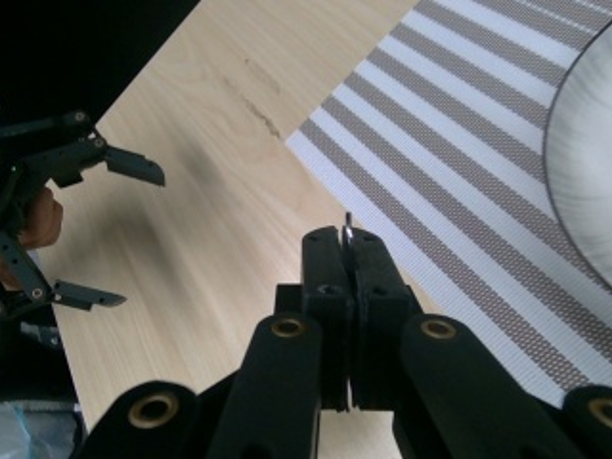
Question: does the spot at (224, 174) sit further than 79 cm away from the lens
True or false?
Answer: False.

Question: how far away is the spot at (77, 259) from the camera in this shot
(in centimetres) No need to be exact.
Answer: 38 cm.

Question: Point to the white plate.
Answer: (597, 192)

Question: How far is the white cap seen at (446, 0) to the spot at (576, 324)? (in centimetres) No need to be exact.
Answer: No white cap in view, so I can't say.

